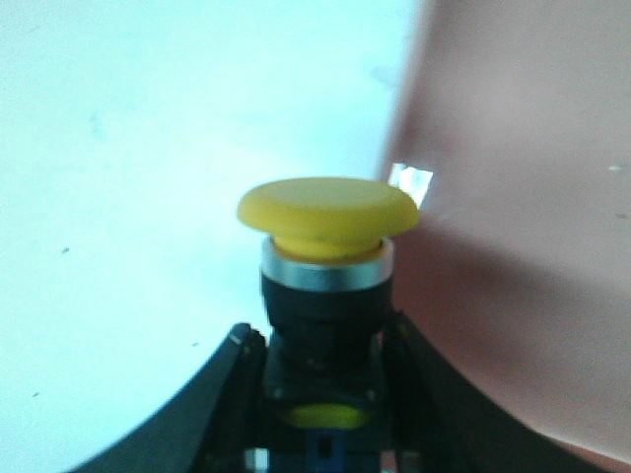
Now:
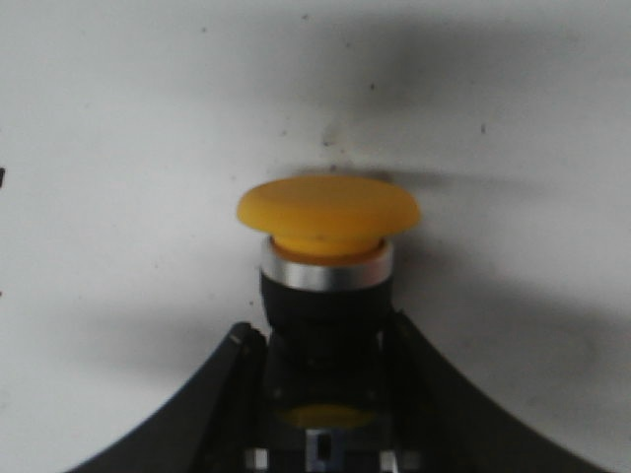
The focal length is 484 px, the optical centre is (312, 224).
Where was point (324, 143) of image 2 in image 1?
[91, 119]
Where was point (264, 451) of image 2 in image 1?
on the gripper
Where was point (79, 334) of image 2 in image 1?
out of view
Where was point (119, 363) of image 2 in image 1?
out of view
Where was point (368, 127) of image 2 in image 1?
[112, 116]
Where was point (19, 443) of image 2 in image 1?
out of view
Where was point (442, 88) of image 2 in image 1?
[147, 106]
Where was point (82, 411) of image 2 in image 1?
out of view
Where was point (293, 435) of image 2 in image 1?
moved
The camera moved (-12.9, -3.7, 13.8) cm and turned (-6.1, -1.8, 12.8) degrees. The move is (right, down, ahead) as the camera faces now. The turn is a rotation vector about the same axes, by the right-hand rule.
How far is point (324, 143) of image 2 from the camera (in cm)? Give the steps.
Match in image 1: (91, 119)
Lens distortion: small
Without the rotation = (91, 119) rotated by (6.1, 1.8, -12.8) degrees = (81, 117)
Parallax in x = 81 - 324 = -243 px
Pixels from centre = 81 - 312 = -231 px
Depth = (focal length · move right - pixels from centre · move ahead) / parallax = (484 · (-12.9) - (-231) · 13.8) / (-243) = (-6243.6 - (-3187.8)) / (-243) = -3055.8 / (-243) = 12.6 cm
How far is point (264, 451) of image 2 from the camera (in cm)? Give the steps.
Match in image 1: it moves with the camera, so can't triangulate
Depth by eye ≈ 8.5 cm
